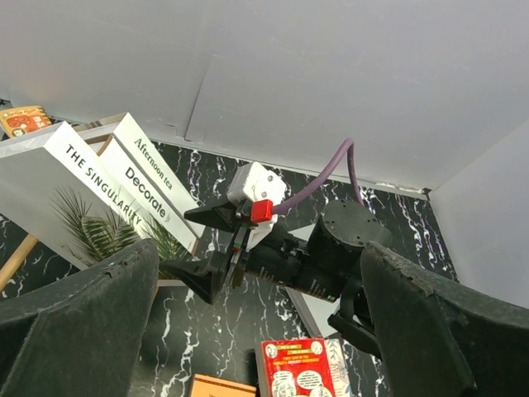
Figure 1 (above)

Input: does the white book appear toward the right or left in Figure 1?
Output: left
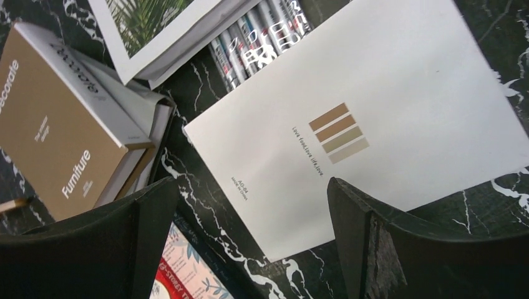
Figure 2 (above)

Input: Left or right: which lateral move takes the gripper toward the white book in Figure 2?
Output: right
